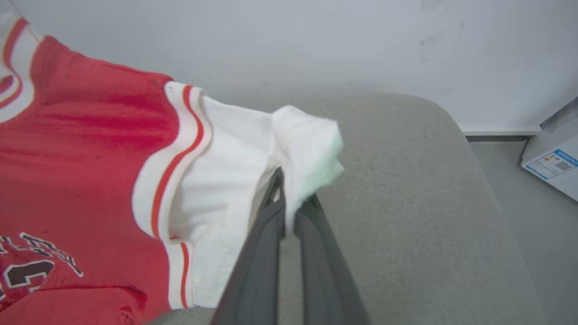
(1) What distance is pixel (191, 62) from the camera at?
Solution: 0.480m
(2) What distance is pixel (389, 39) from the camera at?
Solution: 0.438m
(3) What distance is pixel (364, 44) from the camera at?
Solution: 0.447m
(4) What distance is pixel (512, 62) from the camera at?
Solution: 0.474m
